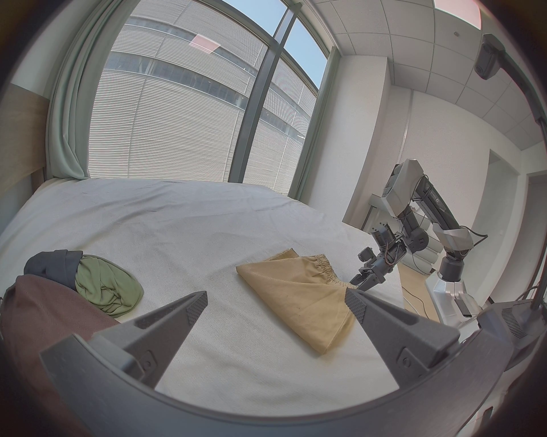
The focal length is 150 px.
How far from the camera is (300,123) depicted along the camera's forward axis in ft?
6.067

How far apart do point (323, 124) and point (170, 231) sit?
230.9 centimetres

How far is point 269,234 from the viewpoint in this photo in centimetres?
57.4

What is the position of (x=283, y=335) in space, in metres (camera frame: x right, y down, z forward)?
(0.017, 0.207, 0.218)

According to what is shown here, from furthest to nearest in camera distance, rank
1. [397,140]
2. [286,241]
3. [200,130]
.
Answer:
[397,140], [200,130], [286,241]

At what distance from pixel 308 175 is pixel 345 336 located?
2.118m

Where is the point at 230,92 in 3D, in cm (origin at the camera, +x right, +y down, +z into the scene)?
(-40.6, -119.4, 109.2)

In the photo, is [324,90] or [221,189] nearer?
[221,189]

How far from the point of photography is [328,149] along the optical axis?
1.918 m

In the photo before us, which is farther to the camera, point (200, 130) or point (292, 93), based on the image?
point (292, 93)

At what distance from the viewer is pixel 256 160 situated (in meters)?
1.610

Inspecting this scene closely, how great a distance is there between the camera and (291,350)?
0.194 meters

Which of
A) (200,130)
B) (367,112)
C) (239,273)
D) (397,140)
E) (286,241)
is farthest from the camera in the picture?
(397,140)

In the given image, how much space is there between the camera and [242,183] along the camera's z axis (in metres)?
1.486

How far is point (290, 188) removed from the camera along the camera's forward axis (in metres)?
2.119

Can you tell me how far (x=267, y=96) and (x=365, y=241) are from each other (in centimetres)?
166.4

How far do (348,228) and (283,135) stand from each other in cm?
142.3

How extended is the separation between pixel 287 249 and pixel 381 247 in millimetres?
295

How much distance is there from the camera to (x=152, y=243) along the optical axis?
12.37 inches

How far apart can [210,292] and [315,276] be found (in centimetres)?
26.2

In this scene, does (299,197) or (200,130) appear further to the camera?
(299,197)

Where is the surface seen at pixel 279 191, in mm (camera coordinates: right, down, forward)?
(85, -394, 2108)

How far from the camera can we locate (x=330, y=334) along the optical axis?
0.659 ft
